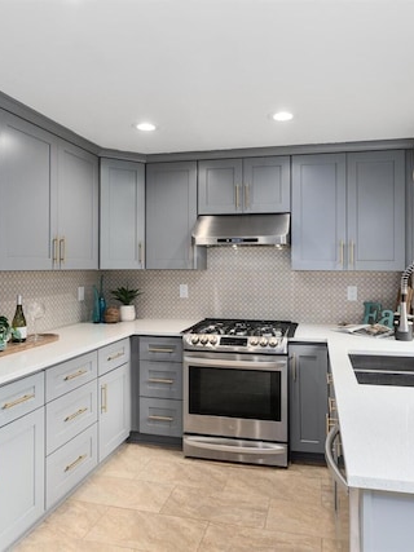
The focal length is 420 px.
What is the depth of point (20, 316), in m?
2.604
